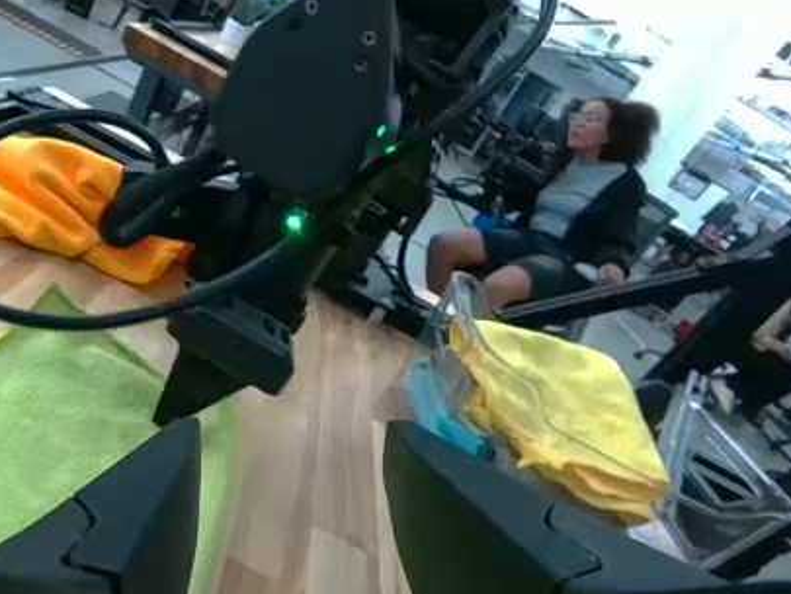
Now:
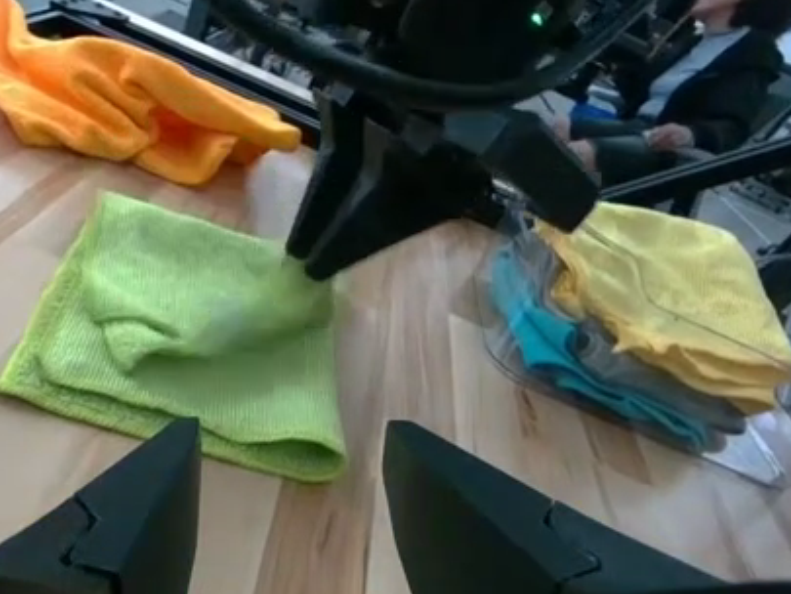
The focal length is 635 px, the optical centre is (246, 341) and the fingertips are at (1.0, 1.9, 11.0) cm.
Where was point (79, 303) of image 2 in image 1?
[26, 402]
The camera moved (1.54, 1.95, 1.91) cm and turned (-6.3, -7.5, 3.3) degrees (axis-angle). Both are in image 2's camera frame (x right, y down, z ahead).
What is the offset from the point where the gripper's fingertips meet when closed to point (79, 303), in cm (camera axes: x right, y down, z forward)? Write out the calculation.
Same point in image 1: (26, 402)
Lens distortion: small
Corrected for the turn = (26, 402) rotated by (6.3, 7.5, -3.3) degrees = (118, 341)
Disparity in x = 118 - 79 = 39 px
Pixels from centre = 118 - 246 = -128 px
Depth = (focal length * move right - pixels from centre * move ahead) / disparity = (635 * 1.54 - (-128) * 1.91) / 39 = (977.9 - (-244.48)) / 39 = 1222.38 / 39 = 31.3 cm
Right of the camera = (x - centre x) * depth / focal length = (79 - 246) * 31.3 / 635 = -8.2 cm
Down from the camera = (y - centre y) * depth / focal length = (303 - 341) * 31.3 / 635 = -1.9 cm
Offset = (right, down, depth) - fingertips = (-8.2, -1.9, 31.3) - (1.0, 1.9, 11.0) = (-9.2, -3.8, 20.3) cm
Between the fingers? no
